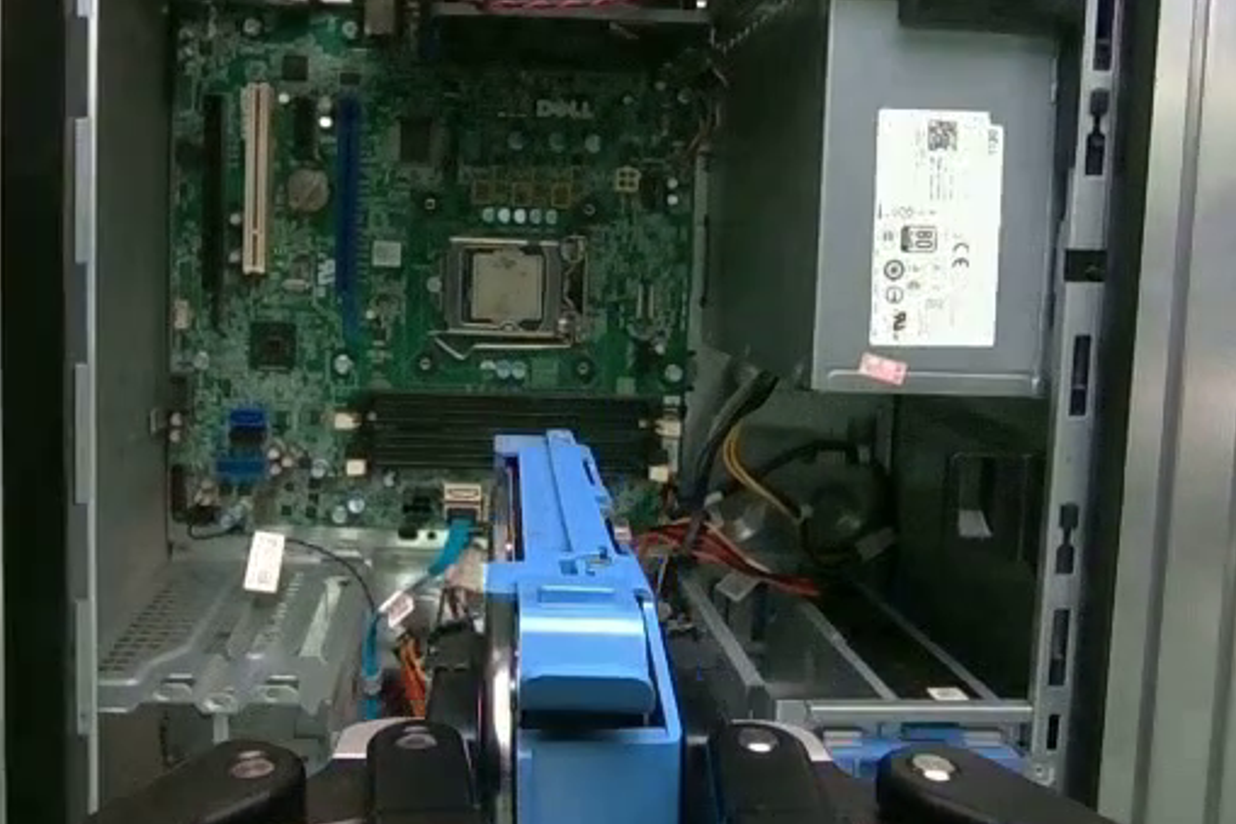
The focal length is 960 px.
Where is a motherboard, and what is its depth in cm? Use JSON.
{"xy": [435, 244], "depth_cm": 44.8}
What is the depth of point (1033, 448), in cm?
33.0
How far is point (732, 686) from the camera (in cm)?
36.0
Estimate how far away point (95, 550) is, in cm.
30.3
